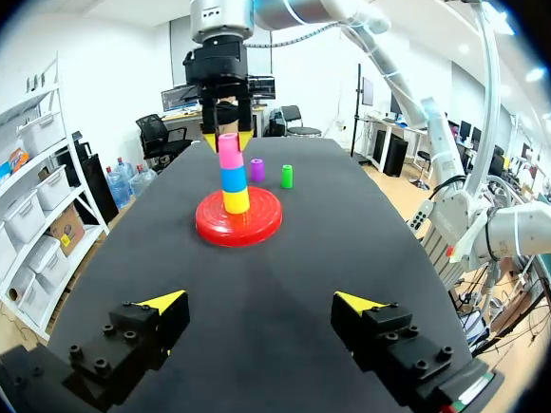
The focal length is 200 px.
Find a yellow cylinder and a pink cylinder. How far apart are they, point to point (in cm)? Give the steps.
Yellow cylinder: at (236, 200), depth ≈ 36.0 cm
Pink cylinder: at (229, 155), depth ≈ 31.1 cm
Difference across the image ≈ 7.0 cm
Depth difference = 36.0 - 31.1 = 4.9 cm
Distance = √(difference across the image² + depth difference²) = √(7.0² + 4.9²) = 8.5 cm
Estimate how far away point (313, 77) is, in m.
2.598
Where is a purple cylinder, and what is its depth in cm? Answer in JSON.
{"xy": [256, 170], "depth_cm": 50.5}
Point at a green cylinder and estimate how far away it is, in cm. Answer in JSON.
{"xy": [286, 170], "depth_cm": 46.8}
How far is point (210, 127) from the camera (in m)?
0.290
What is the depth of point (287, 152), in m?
0.706
